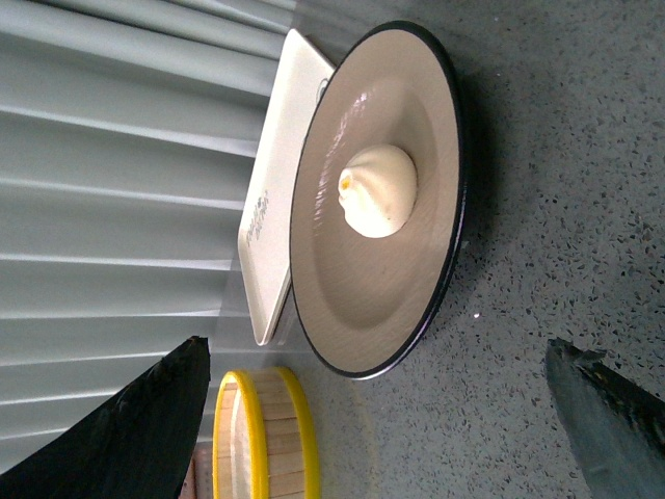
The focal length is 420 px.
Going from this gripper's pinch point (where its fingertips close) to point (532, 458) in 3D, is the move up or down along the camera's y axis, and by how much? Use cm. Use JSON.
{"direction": "down", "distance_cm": 7.1}

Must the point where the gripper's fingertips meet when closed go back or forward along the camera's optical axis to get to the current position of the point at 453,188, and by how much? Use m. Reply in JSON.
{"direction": "forward", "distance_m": 0.085}

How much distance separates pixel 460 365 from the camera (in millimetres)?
235

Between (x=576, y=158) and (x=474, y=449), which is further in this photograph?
(x=474, y=449)

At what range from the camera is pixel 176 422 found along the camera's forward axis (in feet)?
0.280

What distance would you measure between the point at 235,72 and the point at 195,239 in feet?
1.133

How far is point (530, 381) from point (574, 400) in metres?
0.117

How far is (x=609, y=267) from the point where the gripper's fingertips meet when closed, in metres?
0.121

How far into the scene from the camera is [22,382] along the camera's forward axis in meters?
0.907

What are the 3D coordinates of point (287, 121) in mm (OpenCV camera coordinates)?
(-62, -183, 567)

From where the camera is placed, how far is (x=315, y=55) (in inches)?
18.61

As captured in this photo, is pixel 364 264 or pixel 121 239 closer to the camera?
pixel 364 264

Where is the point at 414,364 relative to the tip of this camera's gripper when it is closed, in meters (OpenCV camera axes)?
(0.046, 0.051, 0.175)

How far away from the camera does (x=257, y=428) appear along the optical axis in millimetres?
393

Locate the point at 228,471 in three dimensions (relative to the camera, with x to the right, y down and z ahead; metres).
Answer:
(-0.135, 0.281, 0.532)

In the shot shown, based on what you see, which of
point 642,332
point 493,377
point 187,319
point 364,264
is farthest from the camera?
point 187,319

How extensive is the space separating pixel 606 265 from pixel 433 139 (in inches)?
4.16

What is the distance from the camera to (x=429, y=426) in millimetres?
255

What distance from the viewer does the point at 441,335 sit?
252 mm

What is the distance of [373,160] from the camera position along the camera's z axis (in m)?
0.245

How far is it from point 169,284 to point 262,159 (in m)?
0.389

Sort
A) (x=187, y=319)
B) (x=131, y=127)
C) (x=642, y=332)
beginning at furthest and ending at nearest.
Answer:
1. (x=187, y=319)
2. (x=131, y=127)
3. (x=642, y=332)

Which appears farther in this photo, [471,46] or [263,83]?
[263,83]

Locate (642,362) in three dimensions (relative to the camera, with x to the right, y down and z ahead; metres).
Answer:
(0.113, 0.039, 0.150)

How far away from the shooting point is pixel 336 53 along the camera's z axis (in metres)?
0.435

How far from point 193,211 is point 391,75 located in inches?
24.53

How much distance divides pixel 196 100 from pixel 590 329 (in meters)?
0.656
